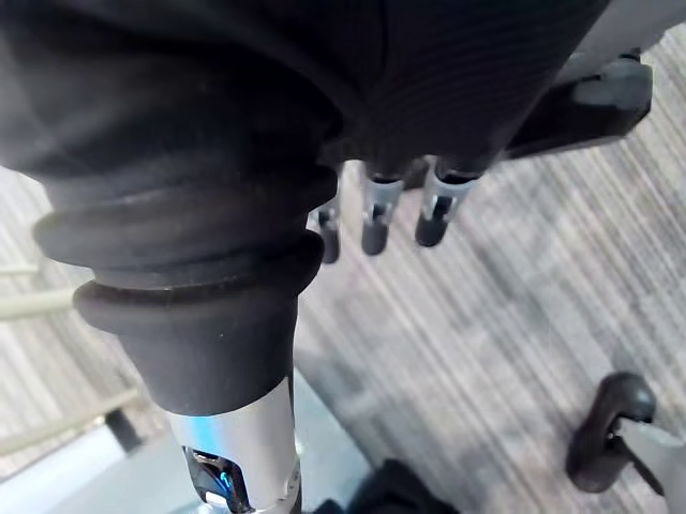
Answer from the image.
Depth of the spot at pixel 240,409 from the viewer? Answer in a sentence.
The camera sees the spot at pixel 240,409 at a depth of 0.071 metres.

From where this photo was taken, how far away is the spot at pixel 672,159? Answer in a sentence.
In this image, the depth of the spot at pixel 672,159 is roughly 0.428 metres.

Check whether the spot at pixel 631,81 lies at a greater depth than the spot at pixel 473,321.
no

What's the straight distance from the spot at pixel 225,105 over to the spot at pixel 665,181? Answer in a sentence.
Measured in 3D, the distance from the spot at pixel 225,105 to the spot at pixel 665,181 is 0.618 metres.

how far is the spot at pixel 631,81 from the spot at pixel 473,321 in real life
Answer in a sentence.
The straight-line distance between the spot at pixel 473,321 and the spot at pixel 631,81 is 0.441 metres.

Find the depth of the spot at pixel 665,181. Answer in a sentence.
The spot at pixel 665,181 has a depth from the camera of 0.435 metres.

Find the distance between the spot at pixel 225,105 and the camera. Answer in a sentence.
The depth of the spot at pixel 225,105 is 0.044 metres.

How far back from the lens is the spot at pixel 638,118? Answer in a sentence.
From the viewpoint of this photo, the spot at pixel 638,118 is 0.156 metres away.

